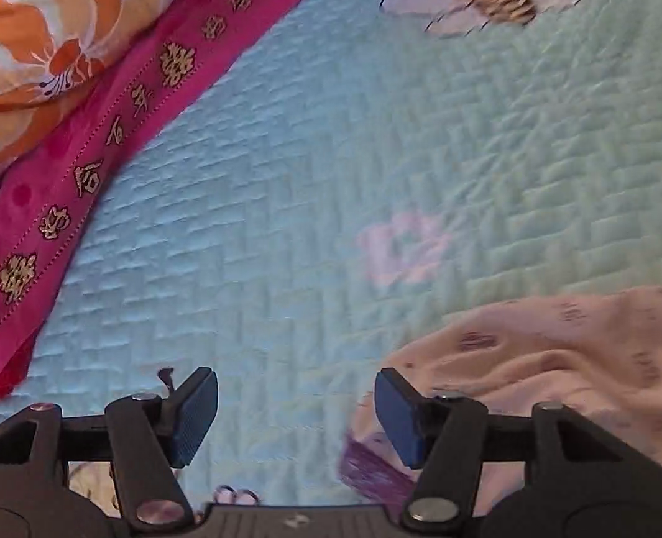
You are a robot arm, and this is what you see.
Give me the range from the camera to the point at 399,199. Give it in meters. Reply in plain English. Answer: The point at 399,199 has a depth from the camera of 0.250 m.
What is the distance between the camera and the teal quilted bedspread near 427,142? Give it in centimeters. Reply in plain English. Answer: The camera sees the teal quilted bedspread near 427,142 at a depth of 26.3 cm.
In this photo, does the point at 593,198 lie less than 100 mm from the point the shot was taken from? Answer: No.
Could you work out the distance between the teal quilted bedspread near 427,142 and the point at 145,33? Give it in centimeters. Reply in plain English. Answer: The estimated distance from the point at 145,33 to the teal quilted bedspread near 427,142 is 26.7 cm.
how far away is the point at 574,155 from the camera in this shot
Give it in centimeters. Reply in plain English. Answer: The depth of the point at 574,155 is 22.7 cm.
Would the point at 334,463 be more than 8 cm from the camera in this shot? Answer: Yes.
